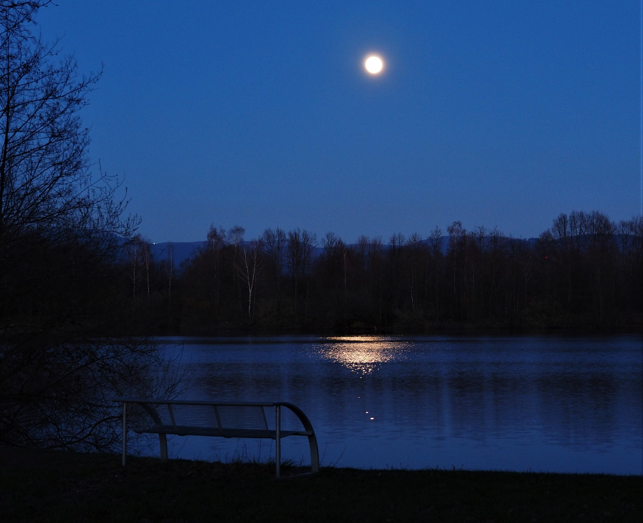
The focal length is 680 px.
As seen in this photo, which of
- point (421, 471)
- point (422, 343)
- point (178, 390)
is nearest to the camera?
point (421, 471)

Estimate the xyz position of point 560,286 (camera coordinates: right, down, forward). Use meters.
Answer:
(27.06, 2.81, 76.31)

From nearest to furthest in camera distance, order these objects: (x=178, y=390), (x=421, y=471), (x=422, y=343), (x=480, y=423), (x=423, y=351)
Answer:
(x=421, y=471) < (x=480, y=423) < (x=178, y=390) < (x=423, y=351) < (x=422, y=343)

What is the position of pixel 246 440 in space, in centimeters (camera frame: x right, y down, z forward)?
(-167, 401, 1515)

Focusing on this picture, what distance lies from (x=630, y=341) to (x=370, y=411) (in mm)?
42832

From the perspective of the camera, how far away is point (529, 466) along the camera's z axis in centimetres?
1280

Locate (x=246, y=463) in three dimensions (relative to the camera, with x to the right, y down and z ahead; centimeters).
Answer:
(-104, 281, 941)

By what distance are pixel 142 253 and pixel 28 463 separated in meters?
20.1

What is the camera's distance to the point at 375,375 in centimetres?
3219

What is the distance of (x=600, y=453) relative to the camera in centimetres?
1408

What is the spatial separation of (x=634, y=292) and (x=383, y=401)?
51173 mm

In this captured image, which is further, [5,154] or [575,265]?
[575,265]

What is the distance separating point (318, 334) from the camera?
77750mm

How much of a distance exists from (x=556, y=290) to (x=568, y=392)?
5459 centimetres

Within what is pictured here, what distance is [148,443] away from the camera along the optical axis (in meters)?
15.8

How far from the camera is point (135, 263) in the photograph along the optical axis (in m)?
18.8

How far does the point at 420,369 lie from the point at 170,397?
20951 millimetres

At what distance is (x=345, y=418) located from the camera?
1891cm

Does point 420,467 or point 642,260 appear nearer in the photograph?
point 420,467

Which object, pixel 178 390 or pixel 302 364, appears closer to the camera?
pixel 178 390

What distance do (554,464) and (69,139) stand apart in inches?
448

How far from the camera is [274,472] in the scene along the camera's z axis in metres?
8.61

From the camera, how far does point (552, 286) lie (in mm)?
77188
